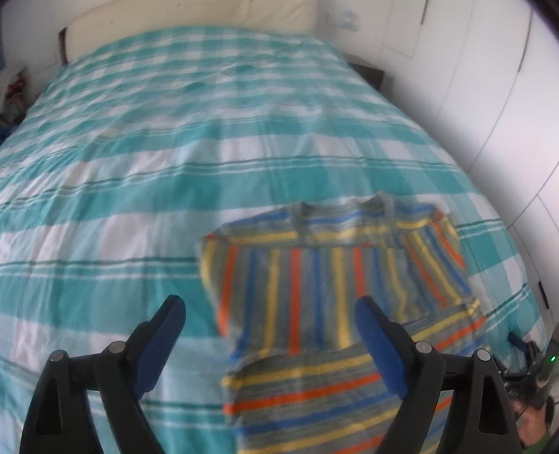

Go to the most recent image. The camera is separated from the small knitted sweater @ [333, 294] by 9.8 inches.
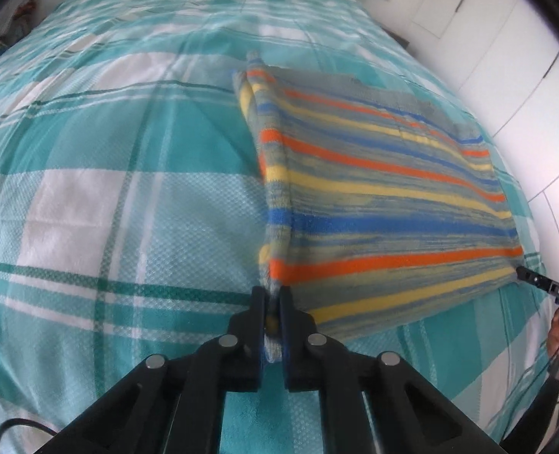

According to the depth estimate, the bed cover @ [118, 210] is 4.2 inches from the camera.
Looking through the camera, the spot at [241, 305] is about 4.1 inches away.
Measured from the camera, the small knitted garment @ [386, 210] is 5.8 inches away.
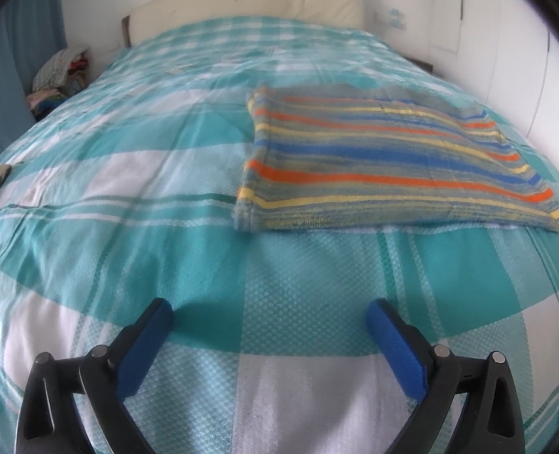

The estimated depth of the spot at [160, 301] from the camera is 3.5 inches.
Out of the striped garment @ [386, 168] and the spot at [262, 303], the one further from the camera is the striped garment @ [386, 168].
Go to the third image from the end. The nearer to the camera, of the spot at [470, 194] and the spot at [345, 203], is the spot at [345, 203].
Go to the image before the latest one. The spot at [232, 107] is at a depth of 6.4 inches.
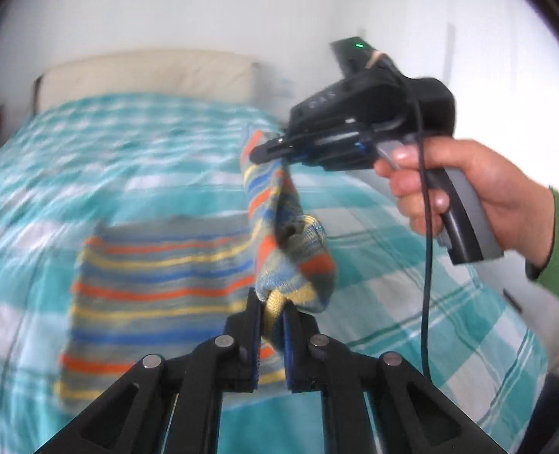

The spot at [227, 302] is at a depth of 8.9 inches.
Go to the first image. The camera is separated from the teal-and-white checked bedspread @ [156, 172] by 13.4 inches.
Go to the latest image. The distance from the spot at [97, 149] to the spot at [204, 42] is 44.2 inches.
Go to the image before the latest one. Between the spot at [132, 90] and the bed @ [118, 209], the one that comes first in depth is the bed @ [118, 209].
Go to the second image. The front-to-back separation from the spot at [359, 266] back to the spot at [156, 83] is 1.2 inches.
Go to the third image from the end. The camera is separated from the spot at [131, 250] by 4.0 inches.
